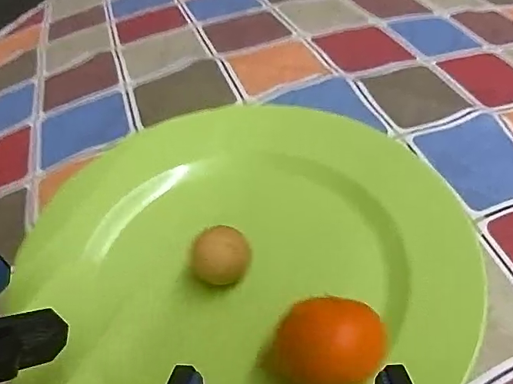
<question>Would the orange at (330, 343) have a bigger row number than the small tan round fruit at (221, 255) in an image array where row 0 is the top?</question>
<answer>Yes.</answer>
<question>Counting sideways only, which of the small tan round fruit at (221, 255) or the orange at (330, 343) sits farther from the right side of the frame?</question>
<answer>The small tan round fruit.</answer>
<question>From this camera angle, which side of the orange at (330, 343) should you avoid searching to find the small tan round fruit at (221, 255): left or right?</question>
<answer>Right.</answer>
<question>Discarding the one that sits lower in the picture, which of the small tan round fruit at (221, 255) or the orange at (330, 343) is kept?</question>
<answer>The small tan round fruit.</answer>
